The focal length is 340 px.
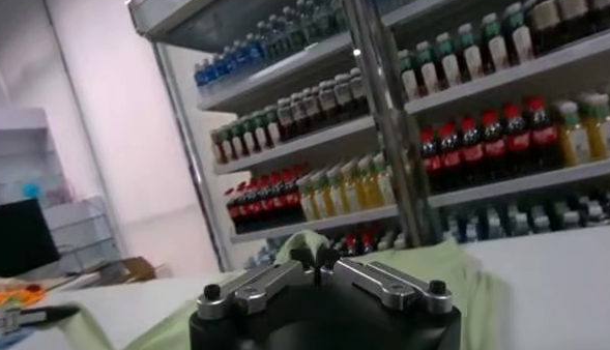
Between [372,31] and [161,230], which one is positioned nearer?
[372,31]

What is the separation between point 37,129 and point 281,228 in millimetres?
3089

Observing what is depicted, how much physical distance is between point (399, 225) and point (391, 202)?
20.0 cm

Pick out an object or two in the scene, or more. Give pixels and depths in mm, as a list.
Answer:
- green cloth (441, 270): 497 mm

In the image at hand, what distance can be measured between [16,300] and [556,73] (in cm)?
211.5

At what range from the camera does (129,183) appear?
115.86 inches

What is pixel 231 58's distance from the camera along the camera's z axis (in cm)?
164.6

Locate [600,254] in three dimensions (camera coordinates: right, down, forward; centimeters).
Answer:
(36.1, 9.7, 41.5)

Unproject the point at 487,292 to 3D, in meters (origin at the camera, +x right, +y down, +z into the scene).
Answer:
(0.218, 0.141, 0.406)

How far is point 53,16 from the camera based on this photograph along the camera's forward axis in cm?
297.6

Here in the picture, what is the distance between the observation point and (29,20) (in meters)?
3.14

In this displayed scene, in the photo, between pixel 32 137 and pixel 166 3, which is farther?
pixel 32 137

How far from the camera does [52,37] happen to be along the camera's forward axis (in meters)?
3.04

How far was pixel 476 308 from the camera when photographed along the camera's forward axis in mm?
382

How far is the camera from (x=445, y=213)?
4.702 ft

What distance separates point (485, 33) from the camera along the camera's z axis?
1154 millimetres

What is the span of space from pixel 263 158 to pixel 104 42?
2100 mm

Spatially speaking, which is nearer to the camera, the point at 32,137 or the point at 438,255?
the point at 438,255
